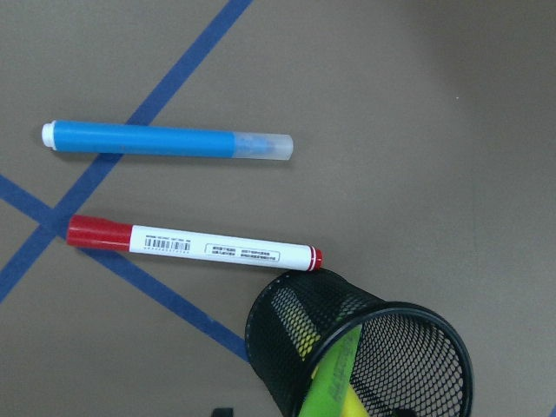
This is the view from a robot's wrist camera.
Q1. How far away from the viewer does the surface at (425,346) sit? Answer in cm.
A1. 20.7

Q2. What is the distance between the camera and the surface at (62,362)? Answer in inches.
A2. 8.6

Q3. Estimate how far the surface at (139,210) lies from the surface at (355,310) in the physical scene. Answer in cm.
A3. 13.1

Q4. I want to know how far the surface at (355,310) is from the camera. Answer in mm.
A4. 177

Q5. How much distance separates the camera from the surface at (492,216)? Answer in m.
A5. 0.303

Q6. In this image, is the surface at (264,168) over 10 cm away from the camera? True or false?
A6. true

